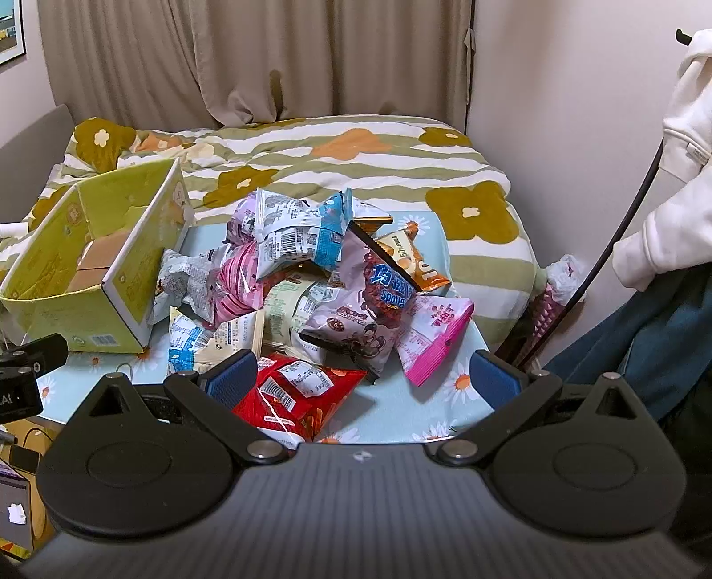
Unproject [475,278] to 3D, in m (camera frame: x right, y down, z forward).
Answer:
(0.257, 0.004, 0.715)

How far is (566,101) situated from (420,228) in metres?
0.682

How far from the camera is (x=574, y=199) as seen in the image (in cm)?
78.7

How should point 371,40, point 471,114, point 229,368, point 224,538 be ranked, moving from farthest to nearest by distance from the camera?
1. point 471,114
2. point 371,40
3. point 229,368
4. point 224,538

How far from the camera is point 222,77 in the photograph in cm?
117.5

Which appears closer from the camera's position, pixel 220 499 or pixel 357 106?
pixel 220 499

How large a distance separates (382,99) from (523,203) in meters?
0.817

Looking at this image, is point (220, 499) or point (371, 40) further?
point (371, 40)

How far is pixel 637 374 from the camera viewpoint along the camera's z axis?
0.254m

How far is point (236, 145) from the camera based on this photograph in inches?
45.53

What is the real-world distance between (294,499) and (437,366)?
10.97 inches

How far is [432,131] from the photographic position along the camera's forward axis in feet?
3.946

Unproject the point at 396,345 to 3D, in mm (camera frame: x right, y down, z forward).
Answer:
(36, 70, 333)

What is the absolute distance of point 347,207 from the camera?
1.241 feet

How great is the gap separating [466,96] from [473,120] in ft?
0.416

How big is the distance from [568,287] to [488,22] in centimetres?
110.7

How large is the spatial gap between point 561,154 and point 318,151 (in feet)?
2.635

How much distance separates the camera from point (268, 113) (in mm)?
1341

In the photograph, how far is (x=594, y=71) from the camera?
22.17 inches

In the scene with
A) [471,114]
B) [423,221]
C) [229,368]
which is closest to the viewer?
[229,368]

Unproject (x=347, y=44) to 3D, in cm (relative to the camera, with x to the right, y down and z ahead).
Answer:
(-6.1, -104.0, 121.8)

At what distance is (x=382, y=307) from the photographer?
293mm

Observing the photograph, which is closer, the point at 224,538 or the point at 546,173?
the point at 224,538
